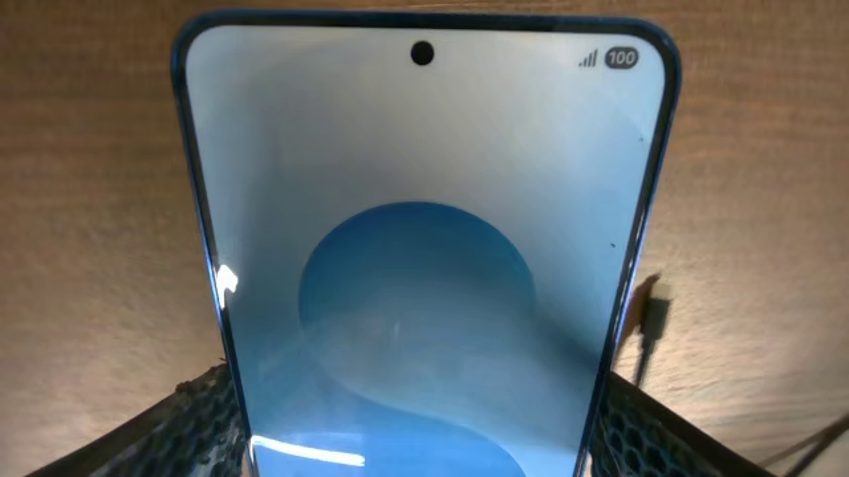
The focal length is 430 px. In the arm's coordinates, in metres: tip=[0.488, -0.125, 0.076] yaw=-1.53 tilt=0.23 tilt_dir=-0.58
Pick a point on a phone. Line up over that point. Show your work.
Phone: at (426, 146)
Spot straight below the gripper: (421, 391)
Error right in the image ≈ -0.001 m
Error up in the image ≈ 0.054 m
Image right, in the arm's axes = (cos(yaw), sin(yaw)) = (cos(-1.53), sin(-1.53)) = (0.041, -0.999)
Image up, in the arm's axes = (-sin(yaw), cos(yaw)) = (0.999, 0.041)
Move = error right × image right + error up × image up = -0.001 × (0.041, -0.999) + 0.054 × (0.999, 0.041) = (0.054, 0.003) m
New position = tip + move = (0.488, -0.125) + (0.054, 0.003) = (0.542, -0.122) m
Length of the move = √(0.054² + 0.003²) = 0.054 m
Lined up already (within 0.02 m)? 0.054 ≥ 0.02, so no
